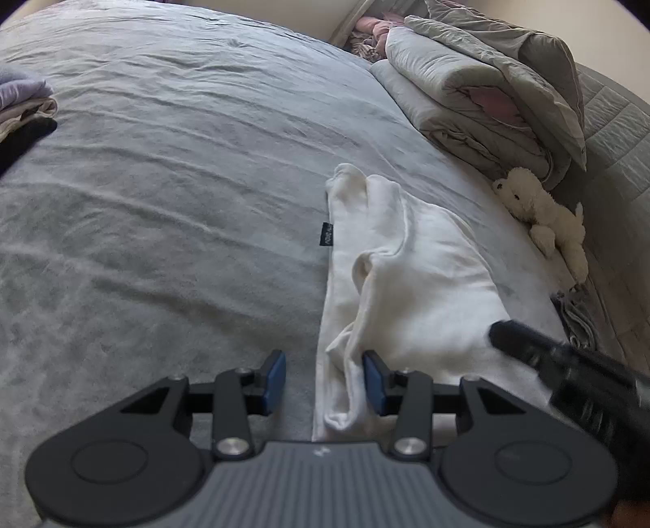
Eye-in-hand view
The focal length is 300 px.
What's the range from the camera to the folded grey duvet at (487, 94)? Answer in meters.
Approximately 0.494 m.
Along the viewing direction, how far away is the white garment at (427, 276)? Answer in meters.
Around 0.200 m.
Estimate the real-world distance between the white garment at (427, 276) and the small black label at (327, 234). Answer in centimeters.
7.6 cm
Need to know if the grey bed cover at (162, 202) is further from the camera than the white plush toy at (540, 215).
no
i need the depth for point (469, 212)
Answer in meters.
About 0.416 m from the camera.
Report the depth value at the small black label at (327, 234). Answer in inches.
It's about 8.5 in away.
